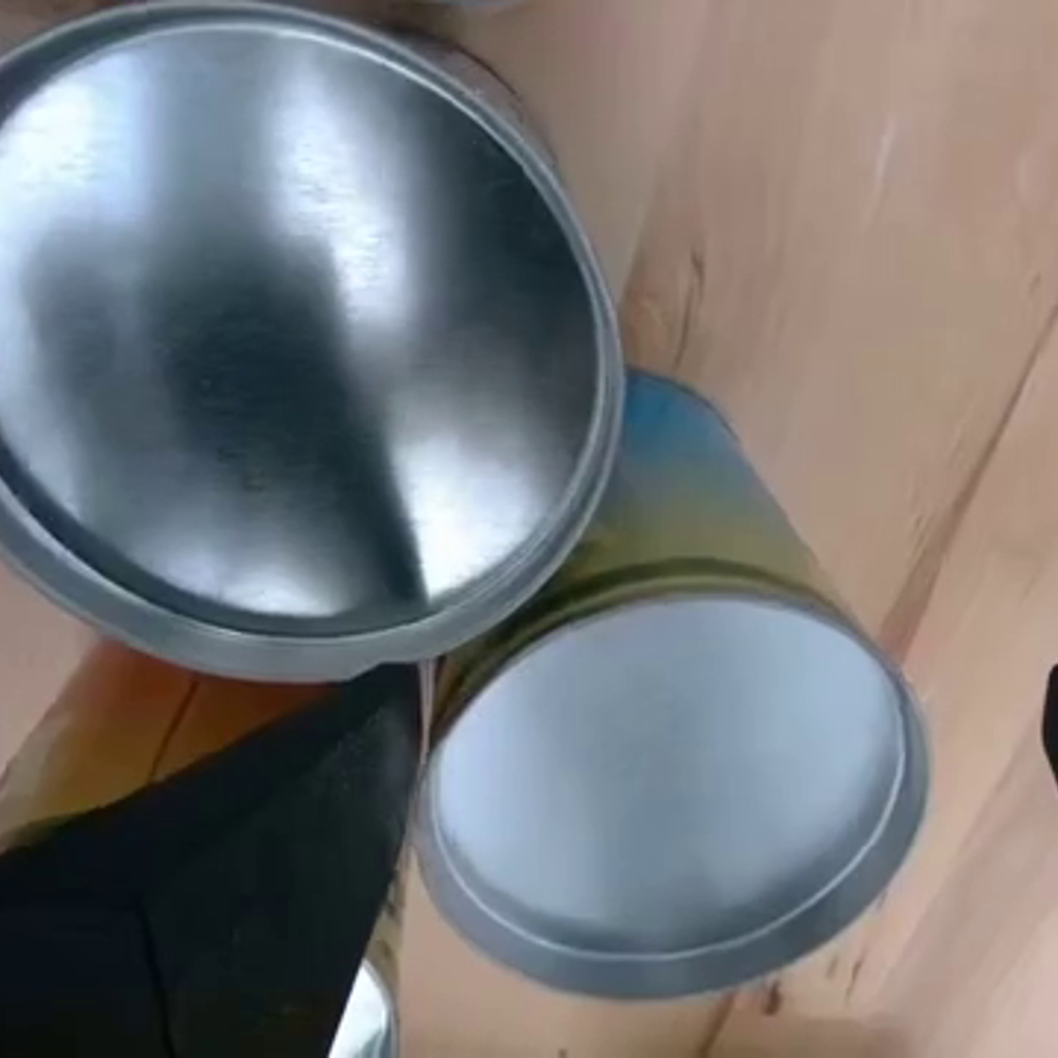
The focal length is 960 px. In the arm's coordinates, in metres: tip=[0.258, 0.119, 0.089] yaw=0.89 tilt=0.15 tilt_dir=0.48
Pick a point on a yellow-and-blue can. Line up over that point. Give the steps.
Yellow-and-blue can: at (665, 780)
Going straight down, the gripper lands at: (748, 696)
Offset right in the picture ≈ -0.010 m
Offset up in the picture ≈ -0.010 m
Picture right, in the arm's axes = (cos(yaw), sin(yaw)) = (cos(0.89), sin(0.89)) = (0.629, 0.777)
Picture up, in the arm's axes = (-sin(yaw), cos(yaw)) = (-0.777, 0.629)
Move = offset right · picture right + offset up · picture up = -0.010 · (0.629, 0.777) + (-0.010) · (-0.777, 0.629) = (0.001, -0.014) m
New position = tip + move = (0.258, 0.119) + (0.001, -0.014) = (0.259, 0.105) m
Distance to move = √(0.001² + (-0.014)²) = 0.014 m
Already lined up (within 0.02 m)? 0.014 < 0.02, so yes
